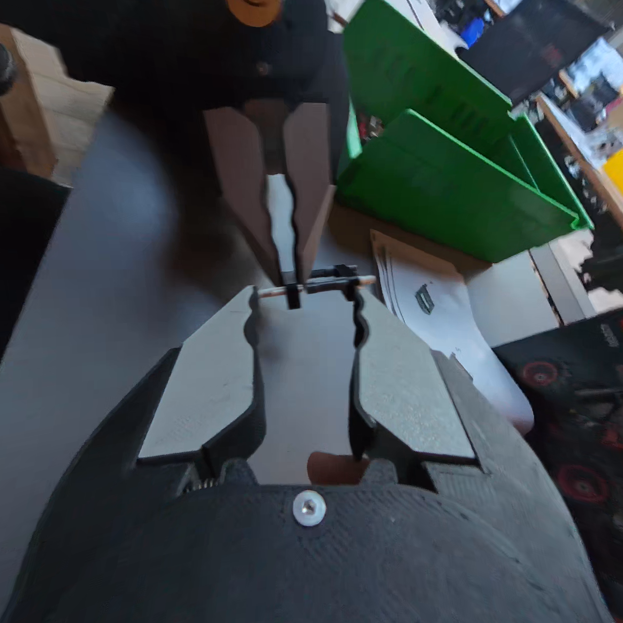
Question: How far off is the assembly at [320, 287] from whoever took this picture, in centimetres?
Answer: 16.0 cm.

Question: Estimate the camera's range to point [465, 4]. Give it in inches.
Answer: 101.4 in.

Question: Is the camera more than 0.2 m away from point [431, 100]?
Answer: Yes.

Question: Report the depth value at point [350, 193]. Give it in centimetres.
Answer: 27.4 cm.

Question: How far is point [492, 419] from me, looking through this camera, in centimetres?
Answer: 7.1 cm.

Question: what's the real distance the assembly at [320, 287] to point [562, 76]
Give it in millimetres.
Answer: 5572 mm.

